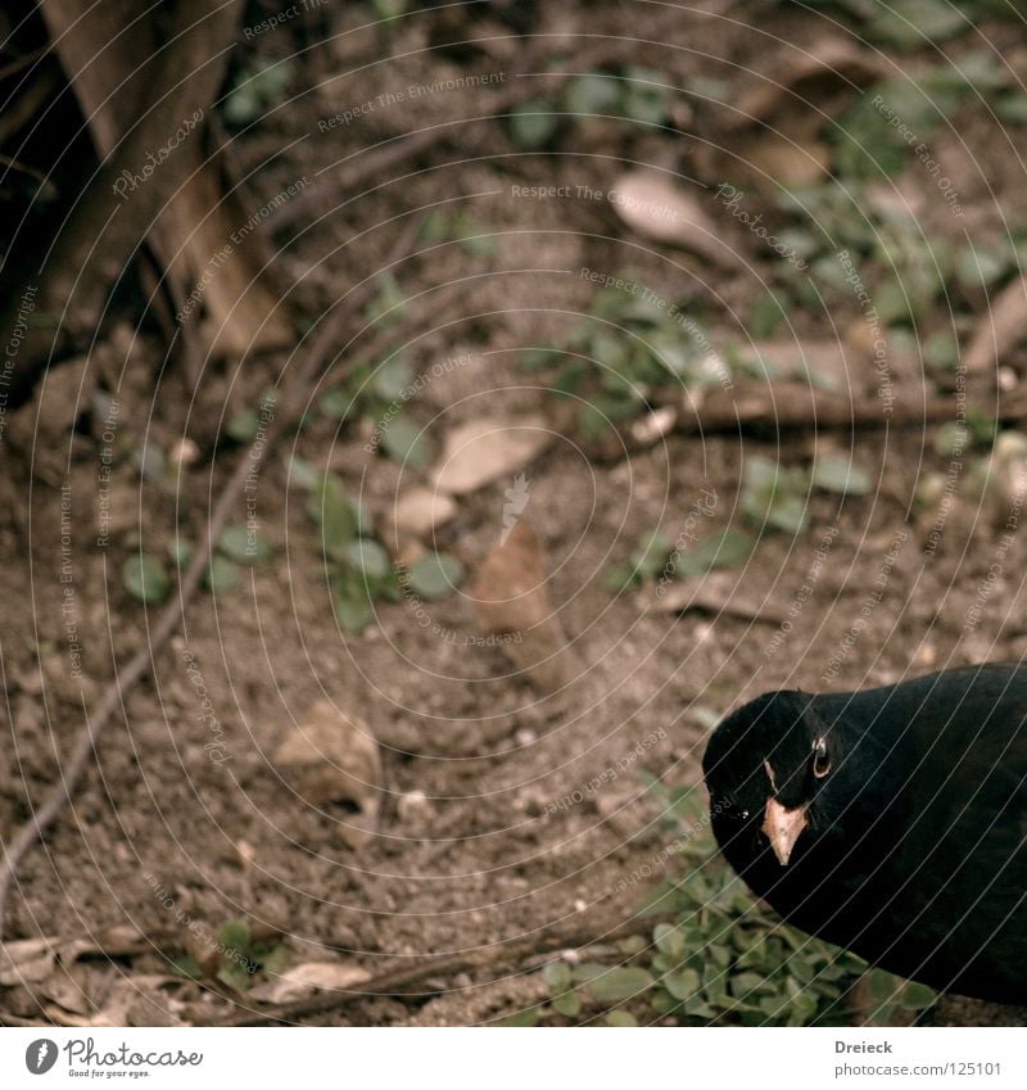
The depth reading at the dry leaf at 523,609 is 43 cm.
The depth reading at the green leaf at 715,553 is 44 cm.
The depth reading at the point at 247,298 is 45 cm.
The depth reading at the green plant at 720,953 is 38 cm.
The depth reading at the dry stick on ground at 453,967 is 39 cm.
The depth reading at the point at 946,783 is 36 cm.
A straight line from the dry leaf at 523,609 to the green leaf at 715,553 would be 5 cm long.
